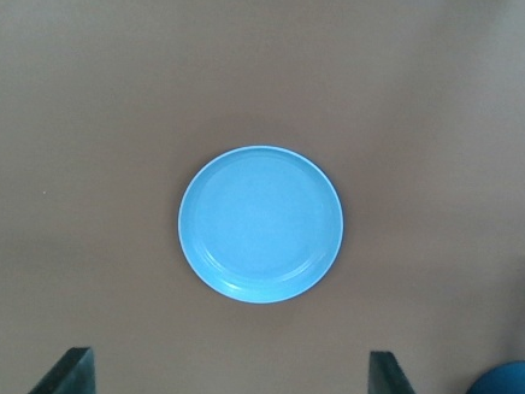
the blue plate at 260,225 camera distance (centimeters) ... 58
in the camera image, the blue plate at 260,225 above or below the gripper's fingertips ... above
